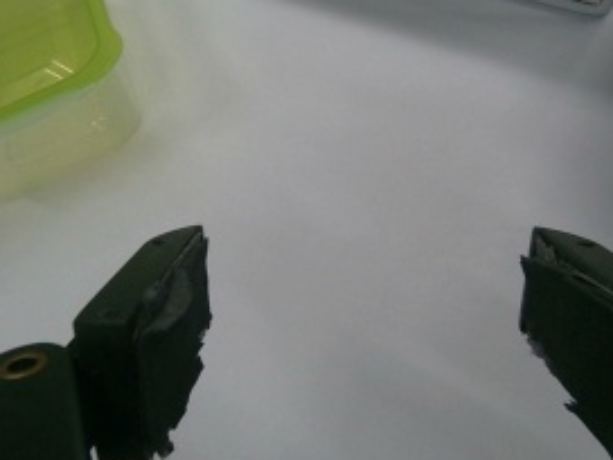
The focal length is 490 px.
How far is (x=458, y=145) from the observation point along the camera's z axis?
0.650 ft

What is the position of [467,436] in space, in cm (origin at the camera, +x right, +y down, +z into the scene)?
(5.0, 6.4, 14.8)

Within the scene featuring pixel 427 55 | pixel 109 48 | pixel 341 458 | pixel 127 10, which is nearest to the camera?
pixel 341 458

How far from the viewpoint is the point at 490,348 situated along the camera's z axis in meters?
0.159

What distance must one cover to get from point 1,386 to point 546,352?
0.290 feet

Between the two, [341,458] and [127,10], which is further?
[127,10]

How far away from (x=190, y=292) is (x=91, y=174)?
0.546 ft

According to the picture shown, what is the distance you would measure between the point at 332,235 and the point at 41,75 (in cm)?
13.4

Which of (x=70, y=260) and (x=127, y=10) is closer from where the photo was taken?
(x=70, y=260)

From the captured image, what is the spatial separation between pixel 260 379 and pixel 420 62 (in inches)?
6.10

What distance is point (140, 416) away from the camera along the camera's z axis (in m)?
0.070

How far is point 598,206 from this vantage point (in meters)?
0.174

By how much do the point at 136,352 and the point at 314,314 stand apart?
0.113 metres

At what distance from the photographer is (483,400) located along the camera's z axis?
5.99 inches

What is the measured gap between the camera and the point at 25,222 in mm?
224

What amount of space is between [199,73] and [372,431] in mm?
186

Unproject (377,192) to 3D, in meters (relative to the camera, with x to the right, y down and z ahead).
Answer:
(0.029, -0.015, 0.195)

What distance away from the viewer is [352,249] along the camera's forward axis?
18.6 centimetres

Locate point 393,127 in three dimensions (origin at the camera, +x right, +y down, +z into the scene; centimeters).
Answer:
(3.7, -4.4, 20.9)

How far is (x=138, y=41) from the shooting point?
0.268 m

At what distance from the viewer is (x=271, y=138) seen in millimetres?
219

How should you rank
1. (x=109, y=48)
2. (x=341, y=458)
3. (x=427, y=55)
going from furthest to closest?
(x=427, y=55), (x=109, y=48), (x=341, y=458)

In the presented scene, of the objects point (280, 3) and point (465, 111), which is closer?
point (465, 111)
